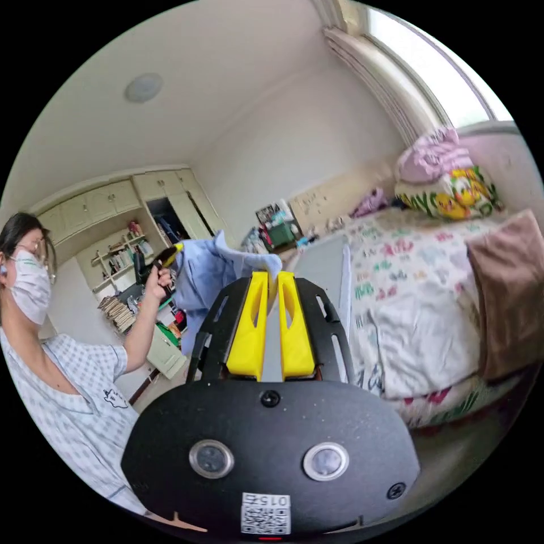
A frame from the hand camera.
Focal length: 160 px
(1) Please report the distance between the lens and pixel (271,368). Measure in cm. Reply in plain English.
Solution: The estimated depth of pixel (271,368) from the camera is 68.8 cm.
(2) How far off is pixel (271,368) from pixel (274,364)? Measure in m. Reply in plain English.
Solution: distance from pixel (274,364) to pixel (271,368) is roughly 0.032 m
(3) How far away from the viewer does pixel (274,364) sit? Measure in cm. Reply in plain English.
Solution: The camera sees pixel (274,364) at a depth of 71.3 cm.
